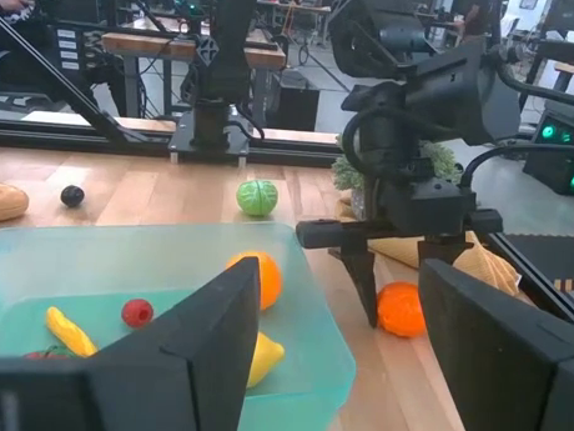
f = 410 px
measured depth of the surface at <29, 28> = 175.6 cm.
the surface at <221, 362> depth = 7.7 cm.
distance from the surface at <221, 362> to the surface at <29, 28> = 218.2 cm.
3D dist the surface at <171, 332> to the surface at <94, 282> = 33.9 cm.
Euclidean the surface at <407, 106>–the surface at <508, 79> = 7.5 cm.
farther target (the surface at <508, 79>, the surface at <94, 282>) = The surface at <94, 282>.
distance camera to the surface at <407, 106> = 32.8 cm.
